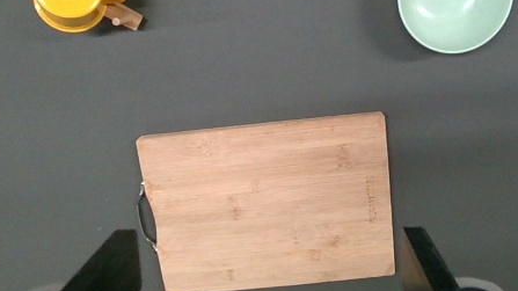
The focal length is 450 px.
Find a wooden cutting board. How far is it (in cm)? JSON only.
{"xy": [267, 204], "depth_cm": 61.2}
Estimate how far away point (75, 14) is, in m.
0.469
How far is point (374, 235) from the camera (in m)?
0.623
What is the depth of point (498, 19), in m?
0.532
